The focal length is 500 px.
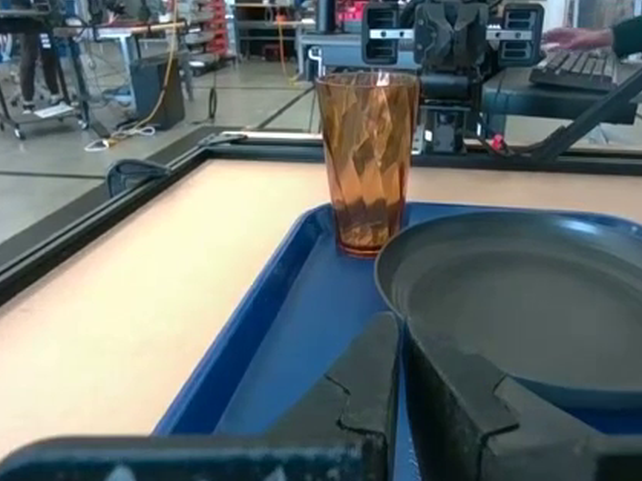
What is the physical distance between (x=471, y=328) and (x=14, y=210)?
3.06 m

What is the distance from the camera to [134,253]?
1.664ft

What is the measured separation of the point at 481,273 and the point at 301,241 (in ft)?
0.56

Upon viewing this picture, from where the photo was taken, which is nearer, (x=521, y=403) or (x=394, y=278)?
(x=521, y=403)

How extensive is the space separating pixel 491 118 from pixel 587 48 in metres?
0.28

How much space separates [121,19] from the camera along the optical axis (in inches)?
186.45

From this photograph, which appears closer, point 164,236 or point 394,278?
point 394,278

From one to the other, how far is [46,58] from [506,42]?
4863 millimetres

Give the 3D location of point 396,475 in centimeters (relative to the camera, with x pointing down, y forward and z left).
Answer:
(12.4, 25.7, -4.0)

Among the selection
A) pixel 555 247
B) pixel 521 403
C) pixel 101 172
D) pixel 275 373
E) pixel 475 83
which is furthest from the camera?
pixel 101 172

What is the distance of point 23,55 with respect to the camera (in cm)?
427.2

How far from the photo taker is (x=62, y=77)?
448.0cm

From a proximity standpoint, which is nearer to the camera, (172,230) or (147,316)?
(147,316)

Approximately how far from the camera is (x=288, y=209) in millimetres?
599

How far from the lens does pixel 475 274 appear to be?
42.2 centimetres

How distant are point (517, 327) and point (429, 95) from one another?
416mm

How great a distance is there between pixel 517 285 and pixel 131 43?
475.6 cm

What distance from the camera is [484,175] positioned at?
68.9 cm

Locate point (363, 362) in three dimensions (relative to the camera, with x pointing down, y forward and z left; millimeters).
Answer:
(19, 77, -7)

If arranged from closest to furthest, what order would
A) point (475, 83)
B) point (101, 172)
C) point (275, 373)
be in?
point (275, 373) → point (475, 83) → point (101, 172)

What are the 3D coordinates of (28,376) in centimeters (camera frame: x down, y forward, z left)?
(9.2, 34.6, 19.7)

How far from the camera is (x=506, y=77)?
1046mm

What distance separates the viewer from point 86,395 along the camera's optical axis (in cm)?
32.6
